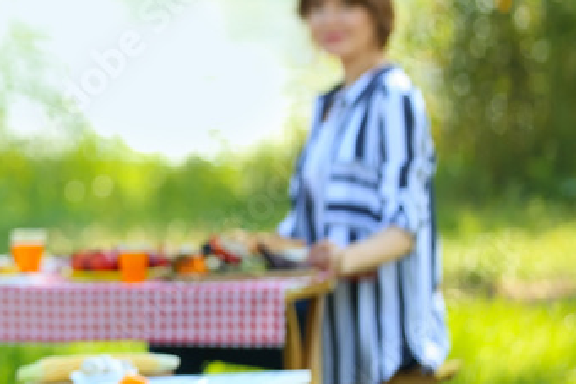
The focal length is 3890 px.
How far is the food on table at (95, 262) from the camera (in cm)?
1153.9
